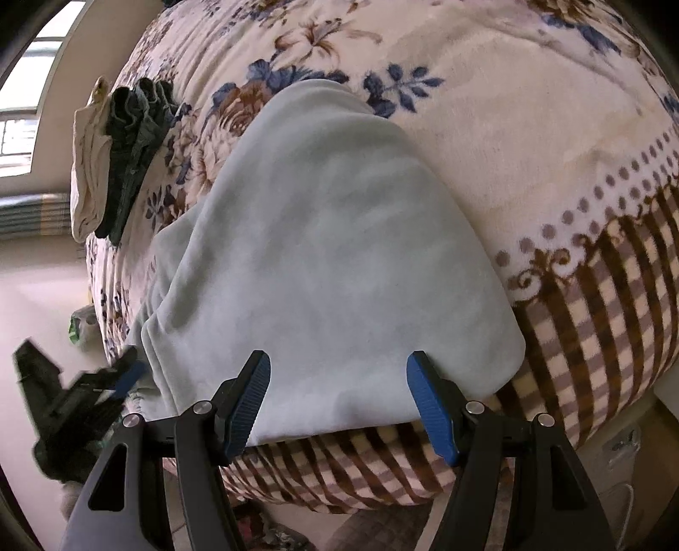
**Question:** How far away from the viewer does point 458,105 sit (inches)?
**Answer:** 5.5 inches.

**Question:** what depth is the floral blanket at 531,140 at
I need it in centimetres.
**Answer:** 12.4 centimetres.

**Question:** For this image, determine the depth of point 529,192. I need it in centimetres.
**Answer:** 13.1 centimetres.

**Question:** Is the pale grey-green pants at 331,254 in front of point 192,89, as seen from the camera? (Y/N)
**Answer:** Y.

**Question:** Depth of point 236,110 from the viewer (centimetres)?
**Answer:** 24.2 centimetres.

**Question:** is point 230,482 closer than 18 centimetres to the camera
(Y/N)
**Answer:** N.

